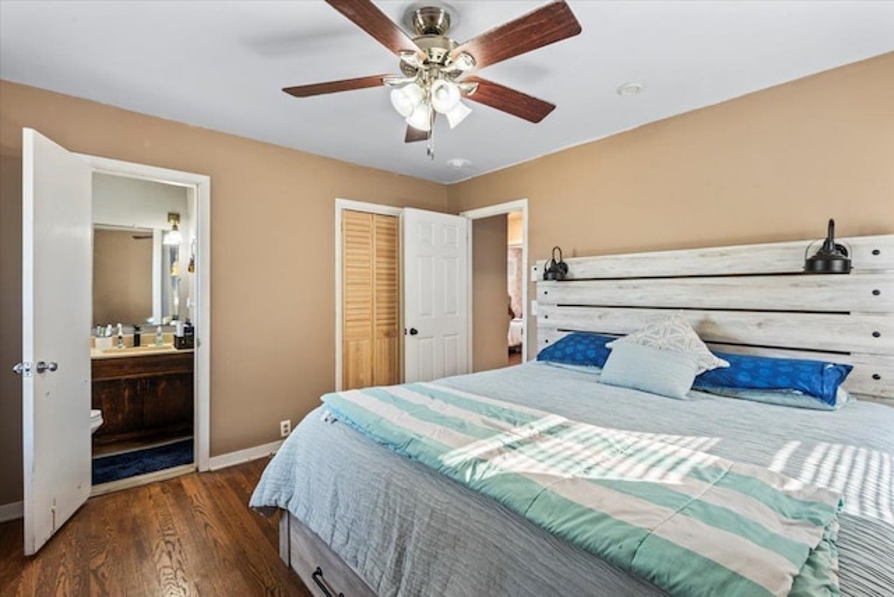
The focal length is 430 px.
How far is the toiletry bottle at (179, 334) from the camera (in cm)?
389.6
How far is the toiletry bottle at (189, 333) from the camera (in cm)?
387.9
